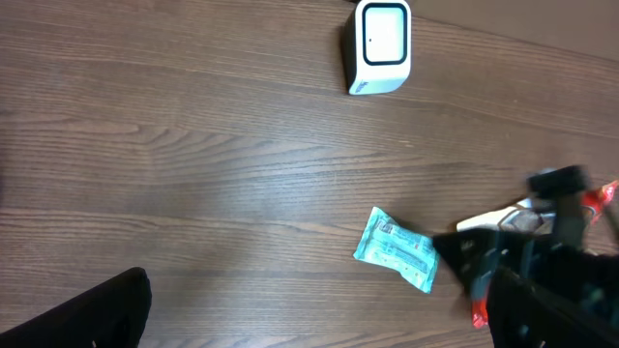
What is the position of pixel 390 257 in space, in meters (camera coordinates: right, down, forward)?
(0.123, 0.130, 0.494)

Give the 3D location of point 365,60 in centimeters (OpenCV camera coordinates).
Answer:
(7.7, -16.6, 45.2)

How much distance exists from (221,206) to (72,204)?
187 mm

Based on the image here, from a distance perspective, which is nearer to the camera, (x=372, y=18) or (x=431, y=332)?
(x=372, y=18)

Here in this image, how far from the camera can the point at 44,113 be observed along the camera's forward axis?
40.7cm

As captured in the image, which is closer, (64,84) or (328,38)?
(64,84)

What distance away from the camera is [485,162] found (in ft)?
1.846

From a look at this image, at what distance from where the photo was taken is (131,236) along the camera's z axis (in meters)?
0.416

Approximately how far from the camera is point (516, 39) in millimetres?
609

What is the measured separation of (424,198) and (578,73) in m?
0.453

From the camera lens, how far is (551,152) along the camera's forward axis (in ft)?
1.977

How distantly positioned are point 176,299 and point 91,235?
5.45 inches

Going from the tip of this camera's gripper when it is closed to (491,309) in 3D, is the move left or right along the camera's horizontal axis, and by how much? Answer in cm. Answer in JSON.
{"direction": "right", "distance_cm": 4.9}

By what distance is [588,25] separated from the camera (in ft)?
2.161

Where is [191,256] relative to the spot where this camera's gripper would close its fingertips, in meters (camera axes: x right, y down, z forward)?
(-0.164, 0.079, 0.337)

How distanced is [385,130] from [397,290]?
0.260m

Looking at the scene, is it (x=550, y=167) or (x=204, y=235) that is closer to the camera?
(x=204, y=235)

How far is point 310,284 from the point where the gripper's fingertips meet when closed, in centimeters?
39.3

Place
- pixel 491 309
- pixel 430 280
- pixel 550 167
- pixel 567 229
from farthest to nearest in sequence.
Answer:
pixel 550 167, pixel 430 280, pixel 567 229, pixel 491 309

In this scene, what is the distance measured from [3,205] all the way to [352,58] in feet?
1.638

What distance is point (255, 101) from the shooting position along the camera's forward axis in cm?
47.5

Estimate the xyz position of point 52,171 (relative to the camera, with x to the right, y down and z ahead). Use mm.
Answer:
(-336, -5, 403)

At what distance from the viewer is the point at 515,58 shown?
23.80 inches

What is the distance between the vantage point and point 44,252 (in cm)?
39.2

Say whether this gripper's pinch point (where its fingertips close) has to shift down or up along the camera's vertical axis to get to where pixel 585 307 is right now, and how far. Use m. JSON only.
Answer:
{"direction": "down", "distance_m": 0.069}

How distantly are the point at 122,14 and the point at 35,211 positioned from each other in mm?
290

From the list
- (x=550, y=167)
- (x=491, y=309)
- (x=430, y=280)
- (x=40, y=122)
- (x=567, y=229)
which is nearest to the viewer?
(x=491, y=309)
